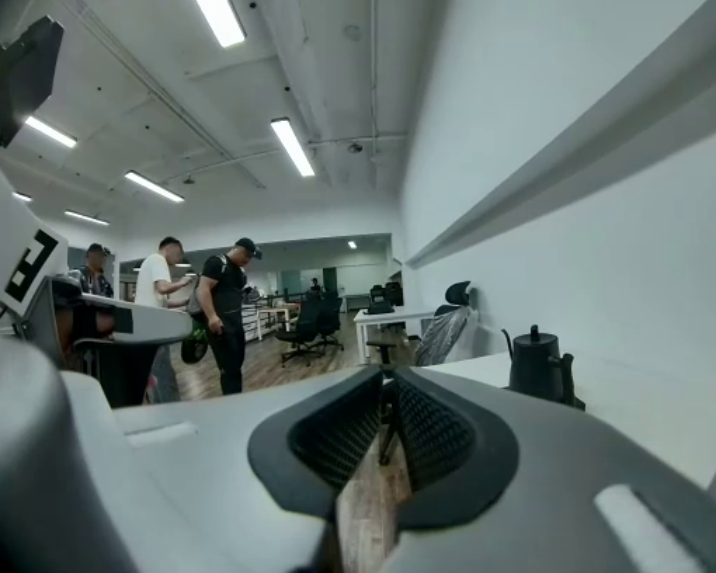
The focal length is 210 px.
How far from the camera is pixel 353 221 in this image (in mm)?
4004

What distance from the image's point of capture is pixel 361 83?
5.619ft

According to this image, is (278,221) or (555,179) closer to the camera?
(555,179)

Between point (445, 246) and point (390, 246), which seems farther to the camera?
point (390, 246)

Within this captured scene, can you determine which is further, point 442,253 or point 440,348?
point 442,253

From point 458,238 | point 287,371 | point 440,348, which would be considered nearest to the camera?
point 440,348

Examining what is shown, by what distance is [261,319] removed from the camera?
17.387ft

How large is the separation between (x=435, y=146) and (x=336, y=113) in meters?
1.57

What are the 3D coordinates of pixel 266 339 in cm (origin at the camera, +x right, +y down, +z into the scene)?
(-215.0, 124.0, 484.0)

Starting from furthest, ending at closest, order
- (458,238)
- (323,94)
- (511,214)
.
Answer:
(323,94) > (458,238) > (511,214)

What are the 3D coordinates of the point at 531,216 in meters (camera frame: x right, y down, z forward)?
(0.778, -0.303, 0.729)

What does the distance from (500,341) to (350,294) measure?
422.8 cm

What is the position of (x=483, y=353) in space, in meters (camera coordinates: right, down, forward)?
(0.886, 0.504, 1.340)

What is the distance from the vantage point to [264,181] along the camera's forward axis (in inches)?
156.32

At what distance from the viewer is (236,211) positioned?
4.30 metres

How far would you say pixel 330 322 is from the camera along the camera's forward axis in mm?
3713

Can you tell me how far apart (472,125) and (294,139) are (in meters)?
2.09

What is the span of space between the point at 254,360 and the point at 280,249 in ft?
9.37

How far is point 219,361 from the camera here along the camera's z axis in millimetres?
1622

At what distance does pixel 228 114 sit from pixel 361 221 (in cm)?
282.5

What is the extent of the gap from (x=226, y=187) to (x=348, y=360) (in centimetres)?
436.5

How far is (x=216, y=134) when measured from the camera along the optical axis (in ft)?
8.22

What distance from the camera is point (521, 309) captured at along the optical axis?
2.911 feet
